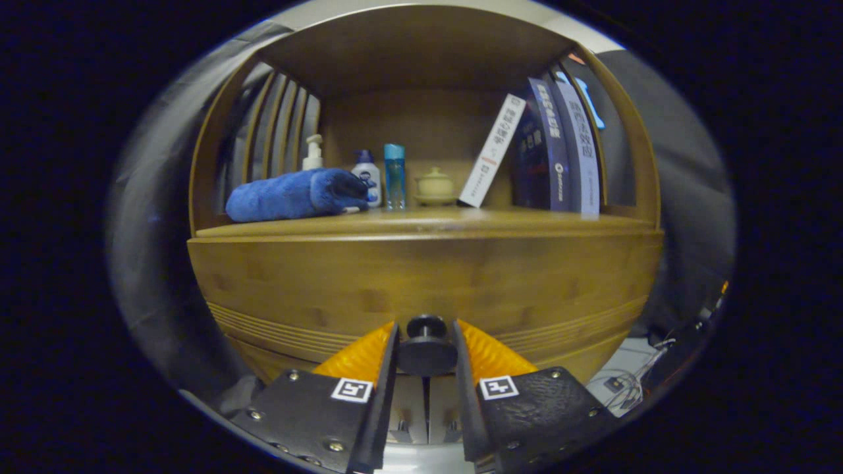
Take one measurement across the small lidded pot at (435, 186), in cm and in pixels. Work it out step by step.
True size ≈ 6.6 cm
Opposite edges: (417, 187), (454, 185)
Size in pixels = sqrt((454 - 417)^2 + (187 - 185)^2) = 37 px
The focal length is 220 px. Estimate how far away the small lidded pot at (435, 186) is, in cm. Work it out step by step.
Depth = focal length * true size / size in pixels = 220 * 6.6 / 37 = 39.2 cm
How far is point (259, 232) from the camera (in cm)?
13.7
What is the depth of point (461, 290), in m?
0.140
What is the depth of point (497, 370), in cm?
8.1
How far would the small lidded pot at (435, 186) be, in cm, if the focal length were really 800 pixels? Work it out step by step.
Depth = focal length * true size / size in pixels = 800 * 6.6 / 37 = 142.7 cm
